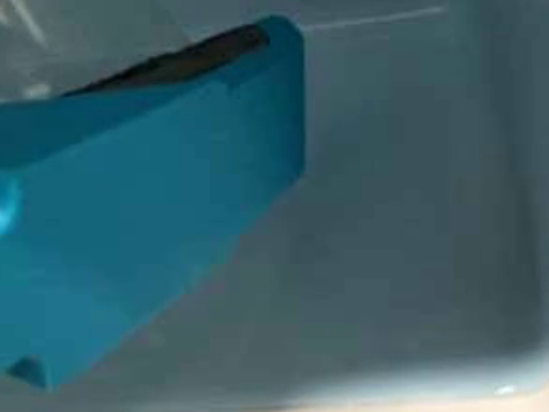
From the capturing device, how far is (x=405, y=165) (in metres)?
0.198

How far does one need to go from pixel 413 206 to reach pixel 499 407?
0.054 metres

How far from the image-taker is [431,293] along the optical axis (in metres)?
0.171

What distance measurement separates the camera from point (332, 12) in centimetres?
23.6

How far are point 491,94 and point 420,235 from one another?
40 millimetres

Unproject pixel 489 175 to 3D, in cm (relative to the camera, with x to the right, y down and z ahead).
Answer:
(4.9, -0.7, 18.6)

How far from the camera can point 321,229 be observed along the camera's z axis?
0.625 feet

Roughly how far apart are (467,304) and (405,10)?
0.330 ft

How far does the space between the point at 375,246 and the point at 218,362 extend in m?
0.043

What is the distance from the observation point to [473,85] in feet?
0.678

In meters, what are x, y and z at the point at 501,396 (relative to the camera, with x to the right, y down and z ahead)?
(0.042, 0.036, 0.152)

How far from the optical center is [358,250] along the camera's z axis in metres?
0.184

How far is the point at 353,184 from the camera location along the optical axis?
198mm

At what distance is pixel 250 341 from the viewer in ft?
0.569

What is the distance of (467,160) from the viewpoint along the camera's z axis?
194 millimetres

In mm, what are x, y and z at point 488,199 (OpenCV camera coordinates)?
(48, -1, 182)
